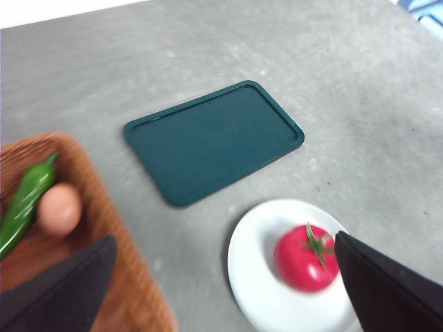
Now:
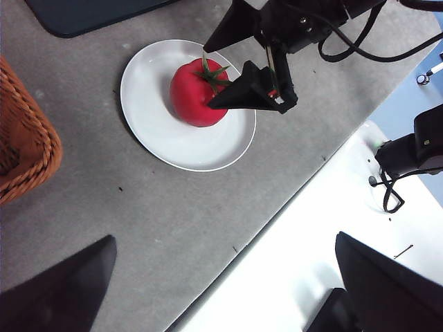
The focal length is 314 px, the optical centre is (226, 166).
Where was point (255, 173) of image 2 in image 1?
out of view
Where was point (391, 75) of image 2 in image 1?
out of view
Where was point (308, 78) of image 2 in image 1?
[420, 222]
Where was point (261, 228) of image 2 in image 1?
out of view
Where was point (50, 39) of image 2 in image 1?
[169, 212]
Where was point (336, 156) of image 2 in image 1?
out of view
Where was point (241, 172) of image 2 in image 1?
out of view
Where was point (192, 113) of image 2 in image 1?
[299, 284]
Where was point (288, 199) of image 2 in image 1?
out of view
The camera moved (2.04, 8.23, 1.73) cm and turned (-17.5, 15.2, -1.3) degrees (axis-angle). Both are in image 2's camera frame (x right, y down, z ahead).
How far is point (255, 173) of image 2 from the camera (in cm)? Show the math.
In image 1: out of view, so can't triangulate
Estimated depth ≈ 44.7 cm
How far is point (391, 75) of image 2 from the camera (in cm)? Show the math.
In image 1: out of view, so can't triangulate
Estimated depth ≈ 66.1 cm
